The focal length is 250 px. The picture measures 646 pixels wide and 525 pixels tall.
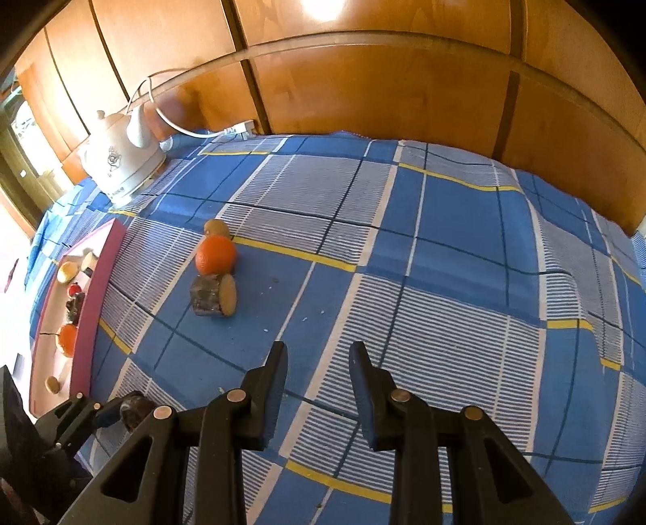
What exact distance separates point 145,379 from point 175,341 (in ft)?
0.161

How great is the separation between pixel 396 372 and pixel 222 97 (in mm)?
489

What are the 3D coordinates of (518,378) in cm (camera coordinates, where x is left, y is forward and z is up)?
(-15.1, 13.1, -7.3)

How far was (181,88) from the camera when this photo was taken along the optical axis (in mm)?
321

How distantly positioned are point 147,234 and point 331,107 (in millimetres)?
322

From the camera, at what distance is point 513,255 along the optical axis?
18.0 cm

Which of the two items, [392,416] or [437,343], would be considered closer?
[392,416]

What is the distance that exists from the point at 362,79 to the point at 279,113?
0.511 feet

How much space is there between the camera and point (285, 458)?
13.3 centimetres

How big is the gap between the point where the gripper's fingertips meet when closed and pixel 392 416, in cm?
6.5

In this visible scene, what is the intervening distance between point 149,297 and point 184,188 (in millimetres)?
180

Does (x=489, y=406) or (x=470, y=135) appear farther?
(x=470, y=135)

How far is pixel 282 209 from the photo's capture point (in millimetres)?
252

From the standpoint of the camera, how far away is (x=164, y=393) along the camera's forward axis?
0.164 meters

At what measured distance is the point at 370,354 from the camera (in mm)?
164

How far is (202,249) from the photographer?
19.7 cm

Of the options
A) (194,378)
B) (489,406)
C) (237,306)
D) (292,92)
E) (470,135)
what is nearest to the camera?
(489,406)

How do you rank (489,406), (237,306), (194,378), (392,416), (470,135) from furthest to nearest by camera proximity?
(470,135) → (237,306) → (194,378) → (489,406) → (392,416)

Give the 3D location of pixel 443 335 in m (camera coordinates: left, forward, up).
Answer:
(-0.091, 0.161, -0.039)

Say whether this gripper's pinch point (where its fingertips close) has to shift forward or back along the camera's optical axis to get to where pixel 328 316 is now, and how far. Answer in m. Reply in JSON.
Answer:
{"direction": "forward", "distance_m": 0.055}

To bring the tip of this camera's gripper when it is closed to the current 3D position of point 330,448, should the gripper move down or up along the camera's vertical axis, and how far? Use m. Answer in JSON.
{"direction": "down", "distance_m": 0.070}

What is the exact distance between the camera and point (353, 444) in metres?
0.133

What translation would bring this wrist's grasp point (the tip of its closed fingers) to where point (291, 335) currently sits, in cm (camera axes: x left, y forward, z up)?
(2.1, 5.2, -0.3)

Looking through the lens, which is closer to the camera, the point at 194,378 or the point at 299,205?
the point at 194,378

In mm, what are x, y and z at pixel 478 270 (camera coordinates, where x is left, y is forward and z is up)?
(-138, 181, 10)

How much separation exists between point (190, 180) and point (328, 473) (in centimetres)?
39.4

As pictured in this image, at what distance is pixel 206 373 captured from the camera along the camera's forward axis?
17.2 centimetres
